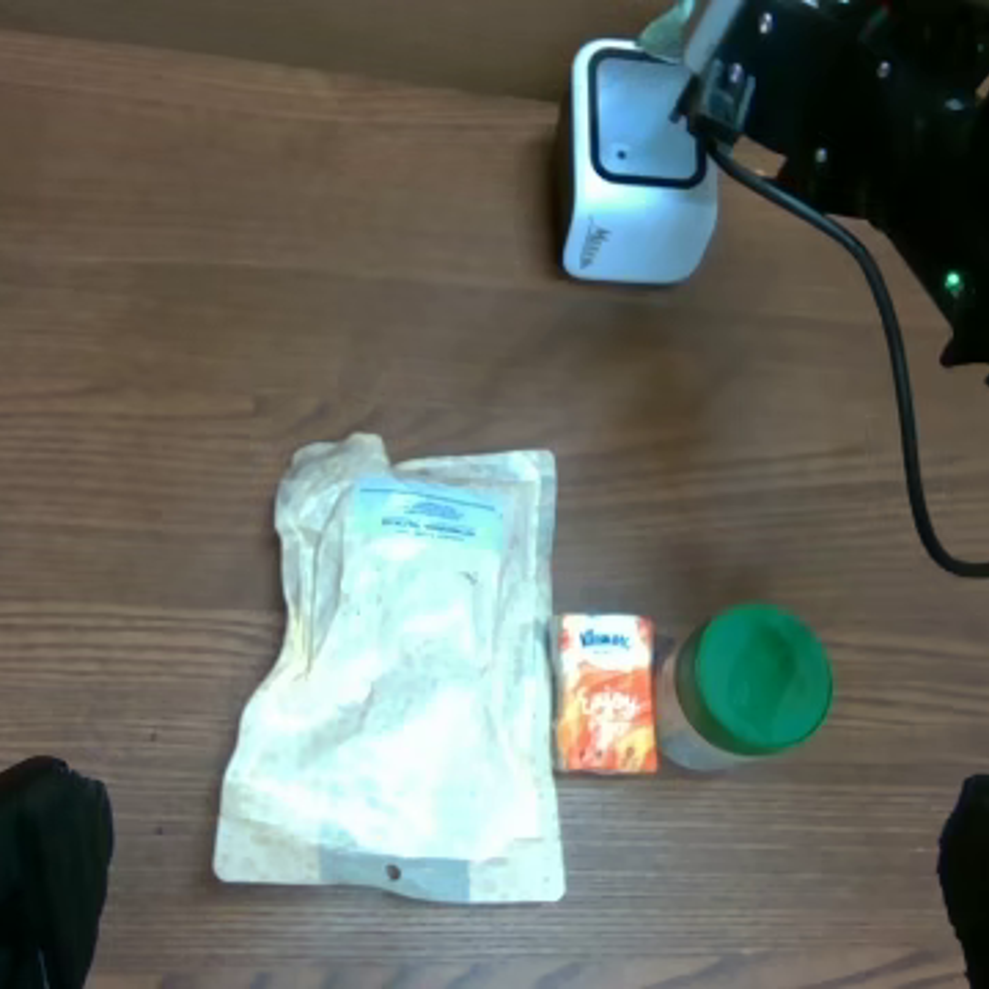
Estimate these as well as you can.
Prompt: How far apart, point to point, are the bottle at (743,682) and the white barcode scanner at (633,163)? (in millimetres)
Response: The distance is about 308 mm.

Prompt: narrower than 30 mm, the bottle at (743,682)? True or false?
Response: False

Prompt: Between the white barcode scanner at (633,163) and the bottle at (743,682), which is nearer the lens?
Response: The bottle is the nearer one.

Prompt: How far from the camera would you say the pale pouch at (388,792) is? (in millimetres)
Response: About 403 mm.

